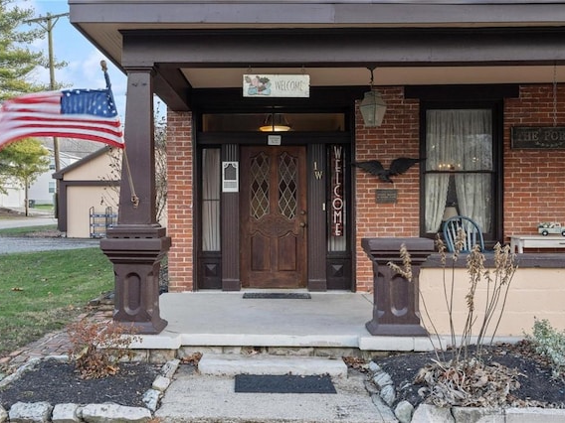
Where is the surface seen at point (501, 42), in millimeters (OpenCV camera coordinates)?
(2072, -1603, 4905)

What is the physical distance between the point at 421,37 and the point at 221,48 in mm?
1894

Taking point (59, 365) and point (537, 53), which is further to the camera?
point (537, 53)

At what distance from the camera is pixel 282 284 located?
7072 millimetres

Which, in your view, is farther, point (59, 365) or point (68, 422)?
point (59, 365)

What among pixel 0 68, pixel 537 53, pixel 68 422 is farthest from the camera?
pixel 0 68

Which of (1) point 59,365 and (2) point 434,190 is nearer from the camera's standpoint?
(1) point 59,365

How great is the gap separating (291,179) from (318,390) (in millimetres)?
3648

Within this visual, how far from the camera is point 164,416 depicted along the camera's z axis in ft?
11.3

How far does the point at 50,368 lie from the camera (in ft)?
13.3

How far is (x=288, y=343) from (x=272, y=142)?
3151 millimetres

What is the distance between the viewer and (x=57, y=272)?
10002 millimetres

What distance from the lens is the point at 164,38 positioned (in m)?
4.83

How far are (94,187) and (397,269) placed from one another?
16.2 m

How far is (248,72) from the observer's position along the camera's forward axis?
579 centimetres

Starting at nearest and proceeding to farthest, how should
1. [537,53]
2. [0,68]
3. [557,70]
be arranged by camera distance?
[537,53] → [557,70] → [0,68]

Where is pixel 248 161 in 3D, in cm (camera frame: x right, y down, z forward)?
(-47, -69, 708)

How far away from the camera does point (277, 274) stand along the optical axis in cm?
708

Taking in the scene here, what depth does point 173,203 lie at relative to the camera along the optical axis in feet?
22.7

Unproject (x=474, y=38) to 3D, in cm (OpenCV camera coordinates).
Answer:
(182, -164, 490)

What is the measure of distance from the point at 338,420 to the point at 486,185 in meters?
4.72

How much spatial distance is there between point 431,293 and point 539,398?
4.60 ft

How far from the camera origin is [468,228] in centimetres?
695
